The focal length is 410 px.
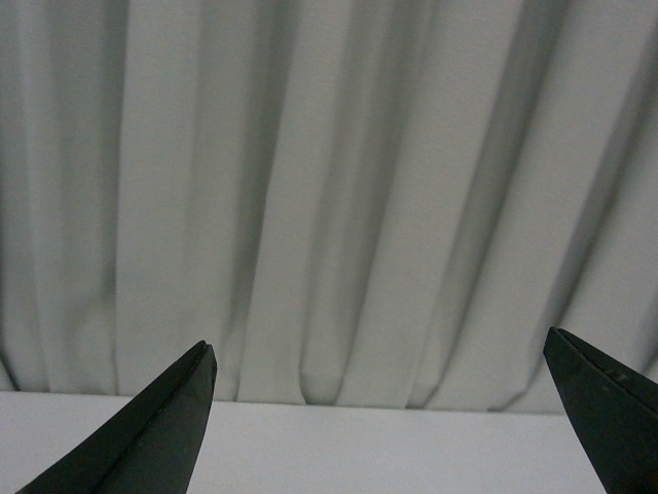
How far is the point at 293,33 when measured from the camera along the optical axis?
1.220 feet

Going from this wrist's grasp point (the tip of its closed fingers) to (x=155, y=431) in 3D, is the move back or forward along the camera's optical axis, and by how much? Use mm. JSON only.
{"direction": "back", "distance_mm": 23}

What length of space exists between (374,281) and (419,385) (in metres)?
0.192

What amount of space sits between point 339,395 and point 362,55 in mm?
413

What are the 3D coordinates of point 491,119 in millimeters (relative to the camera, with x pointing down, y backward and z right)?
(-134, -414, 165)

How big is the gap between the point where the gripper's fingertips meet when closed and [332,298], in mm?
388

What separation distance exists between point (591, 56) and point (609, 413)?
16.77 inches

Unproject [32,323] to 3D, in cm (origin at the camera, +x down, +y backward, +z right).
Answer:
(8.3, -46.7, -34.2)

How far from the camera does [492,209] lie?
0.470 m

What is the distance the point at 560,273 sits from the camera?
487mm

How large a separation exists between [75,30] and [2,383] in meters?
0.413

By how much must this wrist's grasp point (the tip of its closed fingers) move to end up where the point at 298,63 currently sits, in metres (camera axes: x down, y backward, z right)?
(-0.192, -0.266, -0.035)

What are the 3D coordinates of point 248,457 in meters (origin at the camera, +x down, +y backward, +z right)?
(0.234, -0.464, -0.093)

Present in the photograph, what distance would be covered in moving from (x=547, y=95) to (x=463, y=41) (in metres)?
0.102

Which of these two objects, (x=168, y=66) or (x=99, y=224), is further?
(x=99, y=224)

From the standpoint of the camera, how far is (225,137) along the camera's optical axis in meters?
0.396

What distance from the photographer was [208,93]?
376mm

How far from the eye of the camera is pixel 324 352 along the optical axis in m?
0.516

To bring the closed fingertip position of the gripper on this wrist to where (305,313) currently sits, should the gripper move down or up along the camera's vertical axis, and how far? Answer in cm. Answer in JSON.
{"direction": "down", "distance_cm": 4.9}

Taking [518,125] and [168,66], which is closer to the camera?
[168,66]

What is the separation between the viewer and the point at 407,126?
40.3 centimetres

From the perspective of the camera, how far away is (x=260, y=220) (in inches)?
17.54

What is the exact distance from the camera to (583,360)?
0.082 meters

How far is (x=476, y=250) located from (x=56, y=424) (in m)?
0.529
